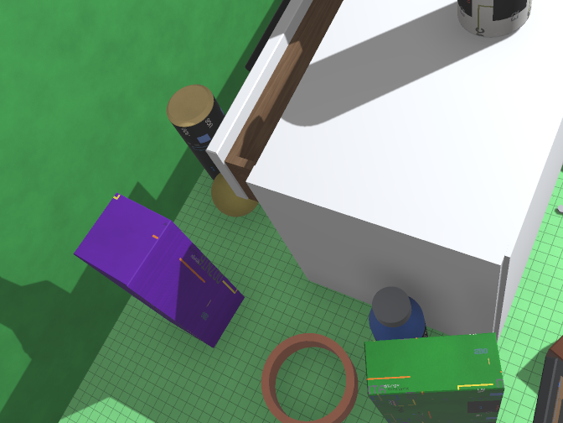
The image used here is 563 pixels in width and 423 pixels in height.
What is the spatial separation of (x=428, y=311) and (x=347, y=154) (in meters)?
0.188

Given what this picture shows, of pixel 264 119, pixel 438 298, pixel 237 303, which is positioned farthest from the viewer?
pixel 237 303

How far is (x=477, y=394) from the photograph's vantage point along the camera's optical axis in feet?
1.432

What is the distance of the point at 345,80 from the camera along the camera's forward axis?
500mm

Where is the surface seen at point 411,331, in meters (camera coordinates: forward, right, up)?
(0.517, 0.107, -0.099)

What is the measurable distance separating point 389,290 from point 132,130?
70.5 centimetres

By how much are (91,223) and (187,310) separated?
0.538 m

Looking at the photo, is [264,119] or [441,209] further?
[264,119]

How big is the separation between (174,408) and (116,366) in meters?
0.087

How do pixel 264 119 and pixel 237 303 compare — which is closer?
pixel 264 119

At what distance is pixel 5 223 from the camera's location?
902 mm

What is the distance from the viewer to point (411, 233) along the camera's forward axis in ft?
1.405

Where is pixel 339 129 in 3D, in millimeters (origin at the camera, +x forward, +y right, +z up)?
(481, 44, 62)

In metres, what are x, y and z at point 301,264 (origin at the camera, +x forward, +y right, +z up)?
(0.629, 0.020, -0.053)

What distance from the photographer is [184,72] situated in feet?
3.816

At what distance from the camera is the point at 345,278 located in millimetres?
599

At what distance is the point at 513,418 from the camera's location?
56.6 cm

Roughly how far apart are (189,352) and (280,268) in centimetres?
13.4

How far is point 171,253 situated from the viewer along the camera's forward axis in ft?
1.740

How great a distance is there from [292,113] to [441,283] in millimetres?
175

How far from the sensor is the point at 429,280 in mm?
494

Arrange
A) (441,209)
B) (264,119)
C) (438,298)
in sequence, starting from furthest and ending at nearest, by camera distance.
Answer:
(264,119)
(438,298)
(441,209)
